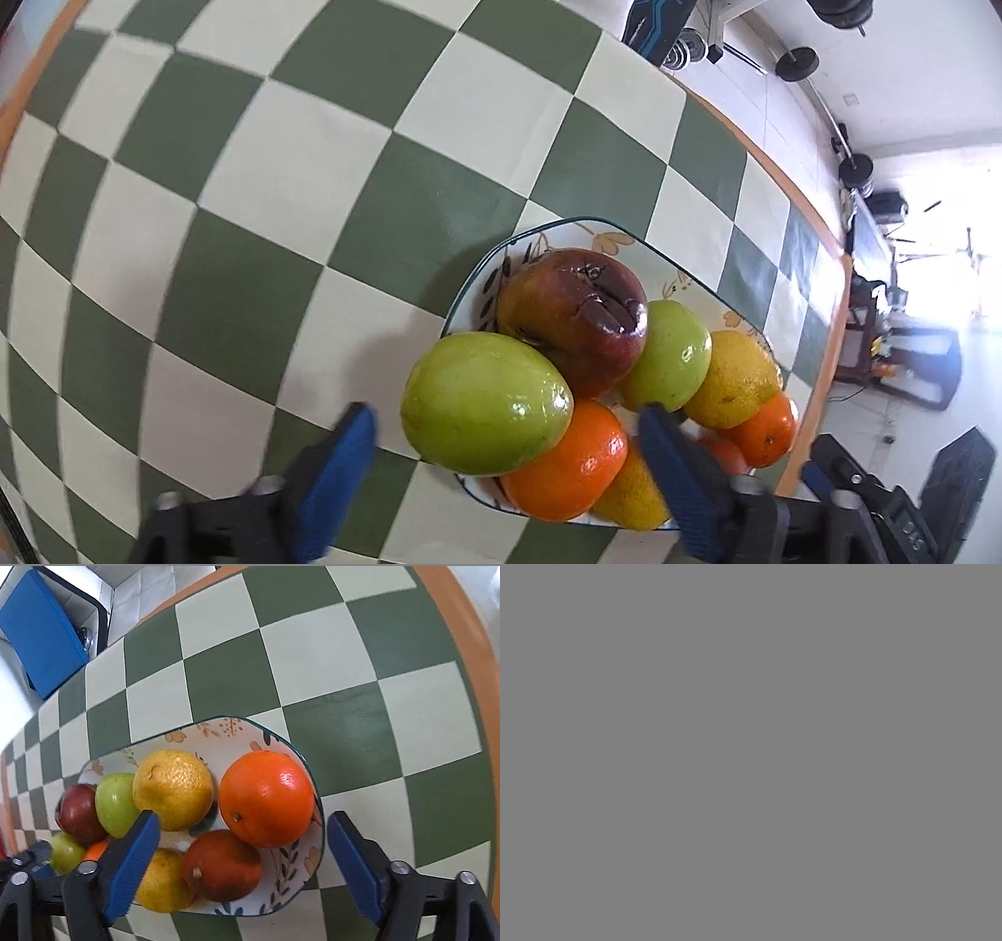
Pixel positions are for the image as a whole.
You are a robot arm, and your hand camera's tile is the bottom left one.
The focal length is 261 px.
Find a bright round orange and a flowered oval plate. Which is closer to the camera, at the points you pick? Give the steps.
Bright round orange: at (266, 798), depth: about 13.5 cm
Flowered oval plate: at (286, 873), depth: about 17.2 cm
Comparison: 13.5 < 17.2
Closer: bright round orange
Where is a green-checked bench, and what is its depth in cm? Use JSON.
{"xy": [328, 660], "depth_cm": 18.7}
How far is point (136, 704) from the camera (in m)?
0.256
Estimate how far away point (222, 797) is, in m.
0.152
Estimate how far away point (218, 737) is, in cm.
19.7
